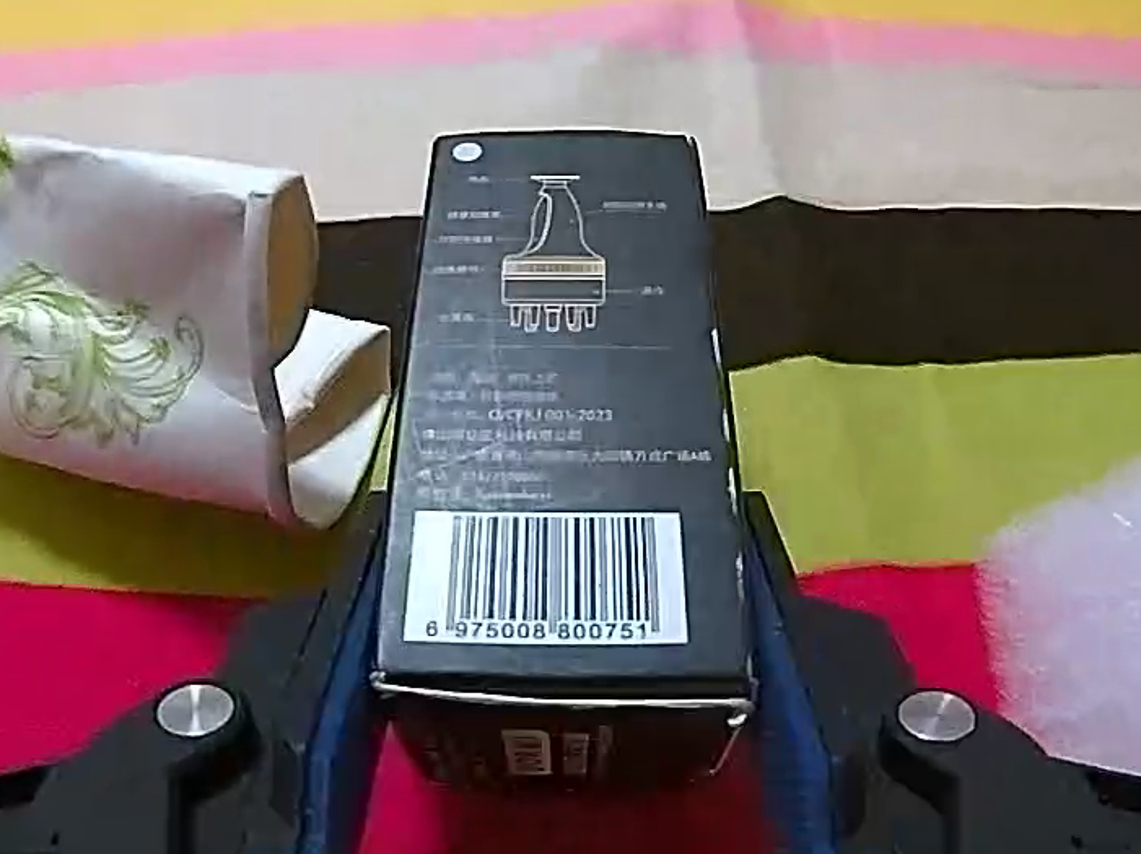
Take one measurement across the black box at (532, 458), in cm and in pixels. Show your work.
Real size ≈ 3.8 cm
Edge pixels: (394, 451), (737, 470)
Size in pixels = √((737 − 394)² + (470 − 451)²) = 344 px
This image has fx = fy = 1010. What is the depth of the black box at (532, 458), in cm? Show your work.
Depth = focal length × real size / size in pixels = 1010 × 3.8 / 344 = 11.2 cm
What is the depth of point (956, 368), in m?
0.185
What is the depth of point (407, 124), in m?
0.237
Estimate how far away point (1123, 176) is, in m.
0.229
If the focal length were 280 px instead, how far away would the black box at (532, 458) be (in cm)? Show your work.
Depth = focal length × real size / size in pixels = 280 × 3.8 / 344 = 3.1 cm
